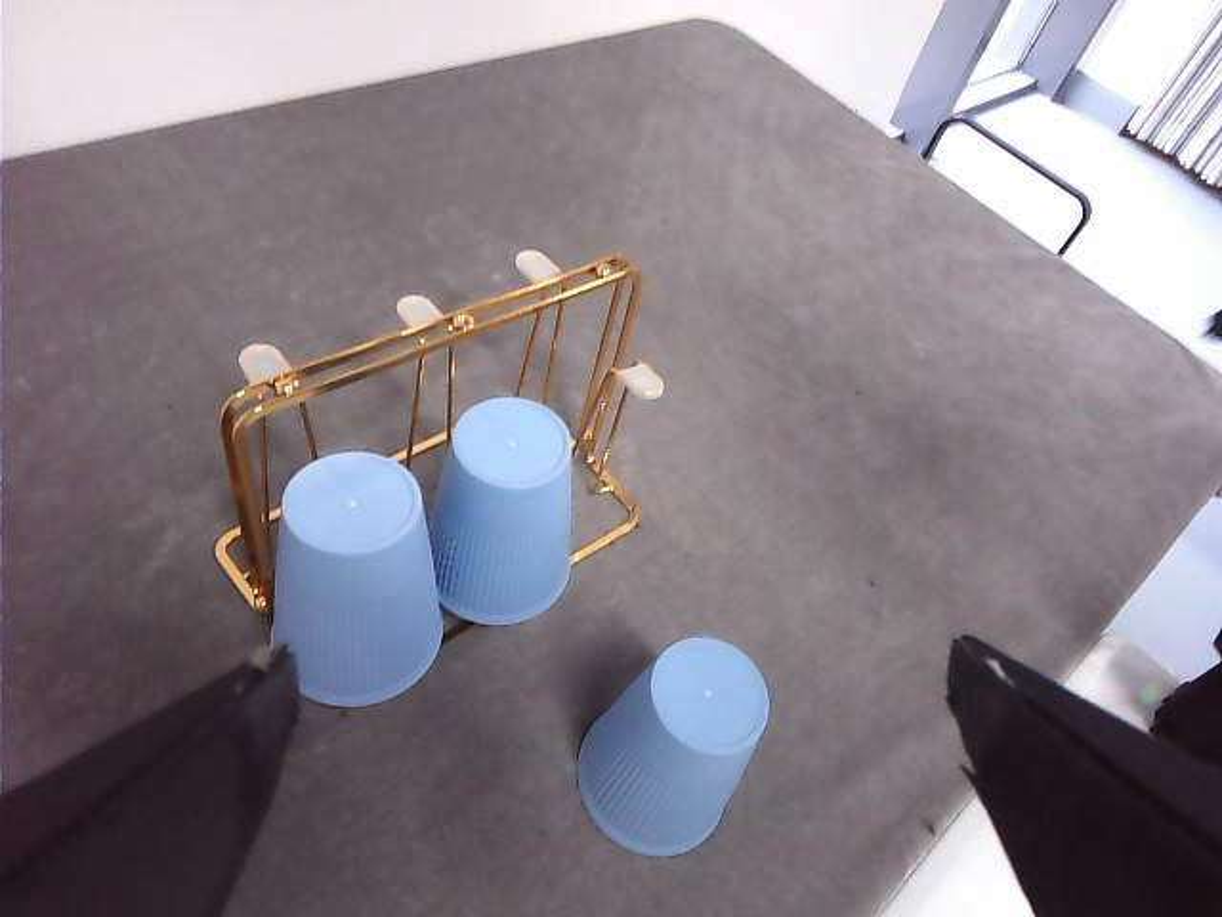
Q1. Tell me how wide the desk cup at (671, 746) is. Tell me briefly.
A1. The width across the desk cup at (671, 746) works out to 3.0 inches.

Q2. How much distance separates the camera from the desk cup at (671, 746)? Tell me briefly.
A2. From the lens, the desk cup at (671, 746) is about 14.8 inches away.

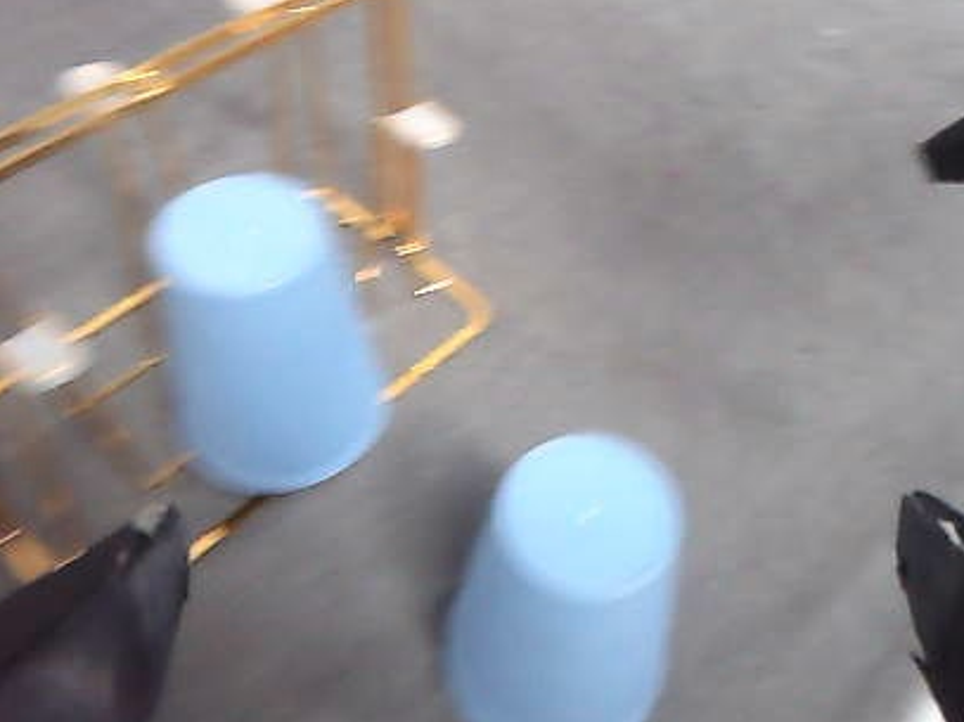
Q3. Tell me how wide the mid cup at (261, 330) is. Tell me briefly.
A3. The width across the mid cup at (261, 330) works out to 2.7 inches.

Q4. How much distance separates the camera from the mid cup at (261, 330)? Tell me briefly.
A4. From the lens, the mid cup at (261, 330) is about 14.3 inches away.

